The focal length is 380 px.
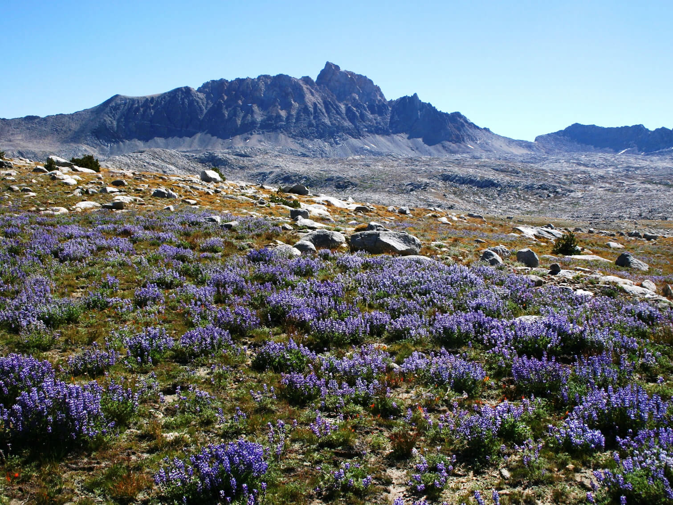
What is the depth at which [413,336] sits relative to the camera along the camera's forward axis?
7.89 metres

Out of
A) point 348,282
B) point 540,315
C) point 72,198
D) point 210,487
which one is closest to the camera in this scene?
point 210,487

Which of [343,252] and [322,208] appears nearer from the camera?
[343,252]

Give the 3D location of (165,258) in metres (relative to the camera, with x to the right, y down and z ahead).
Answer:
(-5.64, 0.21, 12.70)

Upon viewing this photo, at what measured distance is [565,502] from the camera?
13.0 feet

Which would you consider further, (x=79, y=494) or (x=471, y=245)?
(x=471, y=245)

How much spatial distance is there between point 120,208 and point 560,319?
22732mm

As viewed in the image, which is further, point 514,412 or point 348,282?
point 348,282

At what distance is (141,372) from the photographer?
6600 millimetres

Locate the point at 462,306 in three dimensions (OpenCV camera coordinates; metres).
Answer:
(3.20, 1.37, 9.46)

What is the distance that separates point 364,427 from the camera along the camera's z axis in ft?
17.8

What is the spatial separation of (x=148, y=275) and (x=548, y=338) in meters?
10.2

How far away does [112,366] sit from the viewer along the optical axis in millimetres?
6555

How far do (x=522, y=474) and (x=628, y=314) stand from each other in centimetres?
644

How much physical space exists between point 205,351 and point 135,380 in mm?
1306

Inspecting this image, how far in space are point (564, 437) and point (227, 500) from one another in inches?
163

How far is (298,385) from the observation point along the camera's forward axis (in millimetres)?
6053

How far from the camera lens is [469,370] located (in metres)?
6.24

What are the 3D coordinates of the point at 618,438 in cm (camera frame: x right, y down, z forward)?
(335, 221, 435)

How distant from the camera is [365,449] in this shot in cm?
497

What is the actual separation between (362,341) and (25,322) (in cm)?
666

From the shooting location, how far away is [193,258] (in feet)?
42.6

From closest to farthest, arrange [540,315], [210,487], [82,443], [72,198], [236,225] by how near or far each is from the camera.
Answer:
[210,487]
[82,443]
[540,315]
[236,225]
[72,198]
